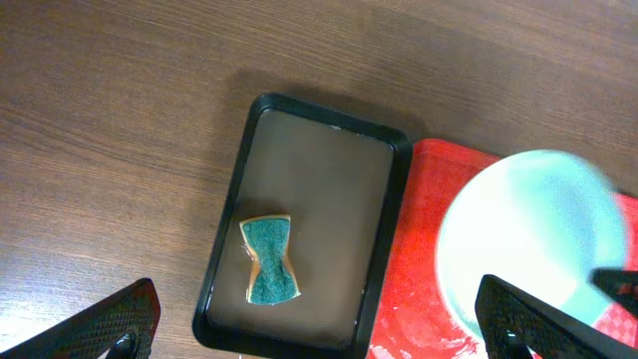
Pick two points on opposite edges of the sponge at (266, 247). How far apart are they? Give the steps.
Physical size ≈ 9.3 cm
Edge pixels: (262, 216), (274, 303)
Apparent size = √((274 - 262)² + (303 - 216)²) = 88 px
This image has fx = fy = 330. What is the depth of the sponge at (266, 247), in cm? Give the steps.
Depth = focal length · physical size / apparent size = 330 · 9.3 / 88 = 34.9 cm
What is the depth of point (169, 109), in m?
0.366
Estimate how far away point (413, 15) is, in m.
0.428
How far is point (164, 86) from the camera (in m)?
0.367
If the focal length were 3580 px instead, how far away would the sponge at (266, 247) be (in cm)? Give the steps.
Depth = focal length · physical size / apparent size = 3580 · 9.3 / 88 = 378.3 cm
